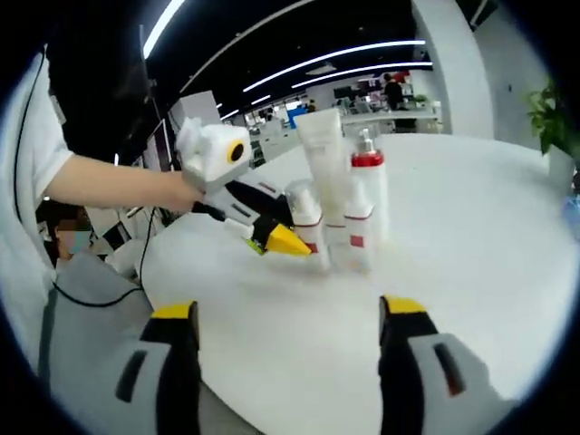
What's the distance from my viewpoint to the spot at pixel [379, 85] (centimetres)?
342.3cm
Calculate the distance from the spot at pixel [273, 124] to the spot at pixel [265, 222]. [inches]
127.1in
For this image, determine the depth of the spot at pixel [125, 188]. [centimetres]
18.8cm
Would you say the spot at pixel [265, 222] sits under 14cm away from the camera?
no
